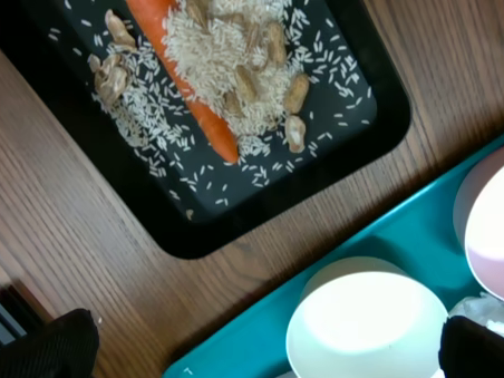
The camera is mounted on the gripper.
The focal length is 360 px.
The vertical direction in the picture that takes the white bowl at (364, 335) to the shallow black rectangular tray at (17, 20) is up.
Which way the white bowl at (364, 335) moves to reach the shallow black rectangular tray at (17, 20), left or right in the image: left.
